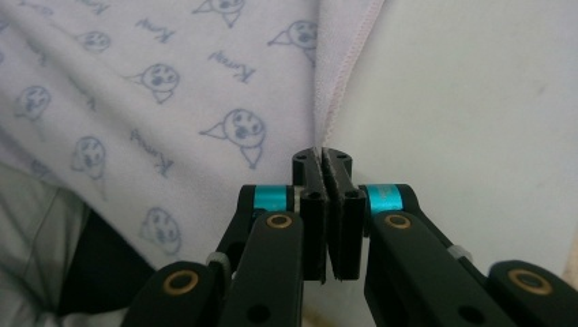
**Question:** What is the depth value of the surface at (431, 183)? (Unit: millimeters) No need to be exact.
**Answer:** Approximately 112mm.

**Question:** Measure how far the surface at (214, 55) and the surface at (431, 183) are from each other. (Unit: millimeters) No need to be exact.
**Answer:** Approximately 124mm.

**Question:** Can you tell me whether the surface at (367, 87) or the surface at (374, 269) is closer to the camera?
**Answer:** The surface at (374, 269).

